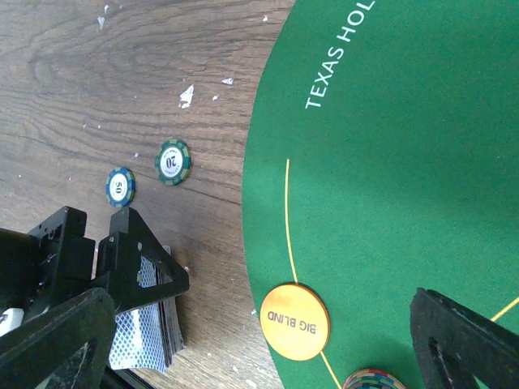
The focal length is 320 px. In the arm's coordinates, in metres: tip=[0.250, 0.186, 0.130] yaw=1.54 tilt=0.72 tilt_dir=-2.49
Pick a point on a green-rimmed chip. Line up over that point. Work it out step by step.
Green-rimmed chip: at (173, 157)
Where the gripper would land: (353, 266)
Offset right in the picture ≈ -0.149 m
Offset up in the picture ≈ 0.083 m
Picture right, in the arm's axes = (cos(yaw), sin(yaw)) = (cos(1.54), sin(1.54)) = (0.031, 1.000)
Picture up, in the arm's axes = (-sin(yaw), cos(yaw)) = (-1.000, 0.031)
Move = offset right × picture right + offset up × picture up = -0.149 × (0.031, 1.000) + 0.083 × (-1.000, 0.031) = (-0.088, -0.146) m
New position = tip + move = (0.250, 0.186) + (-0.088, -0.146) = (0.162, 0.040) m
Distance to move = √((-0.088)² + (-0.146)²) = 0.170 m
Lined up to begin with (within 0.02 m)? 0.170 ≥ 0.02, so no
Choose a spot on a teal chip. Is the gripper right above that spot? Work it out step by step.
Teal chip: at (119, 186)
Where the gripper would land: (353, 266)
Offset right in the picture ≈ -0.220 m
Offset up in the picture ≈ 0.062 m
Picture right, in the arm's axes = (cos(yaw), sin(yaw)) = (cos(1.54), sin(1.54)) = (0.031, 1.000)
Picture up, in the arm's axes = (-sin(yaw), cos(yaw)) = (-1.000, 0.031)
Move = offset right × picture right + offset up × picture up = -0.220 × (0.031, 1.000) + 0.062 × (-1.000, 0.031) = (-0.069, -0.218) m
New position = tip + move = (0.250, 0.186) + (-0.069, -0.218) = (0.181, -0.032) m
Distance to move = √((-0.069)² + (-0.218)²) = 0.229 m
Lined up (within 0.02 m)? 0.229 ≥ 0.02, so no
